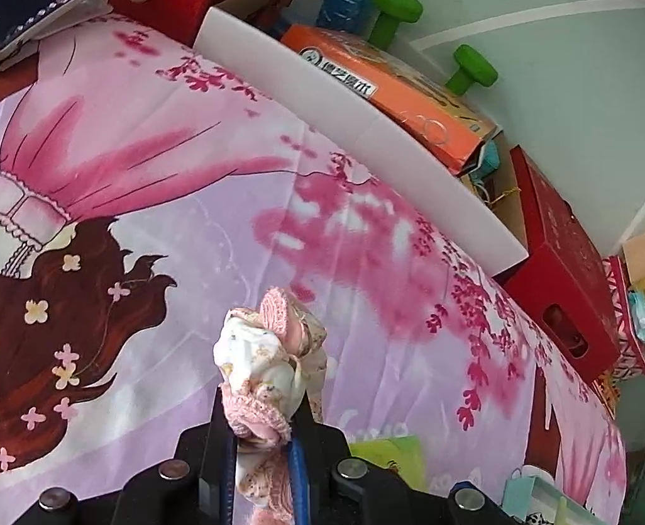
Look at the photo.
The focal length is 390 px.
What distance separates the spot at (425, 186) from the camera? 37cm.
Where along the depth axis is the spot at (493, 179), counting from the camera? 55cm.
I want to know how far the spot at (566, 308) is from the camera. 49cm.
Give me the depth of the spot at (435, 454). 24cm.
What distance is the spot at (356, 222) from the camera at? 30cm.
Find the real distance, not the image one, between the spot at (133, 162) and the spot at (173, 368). 13cm.
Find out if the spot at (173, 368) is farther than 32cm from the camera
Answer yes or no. No.
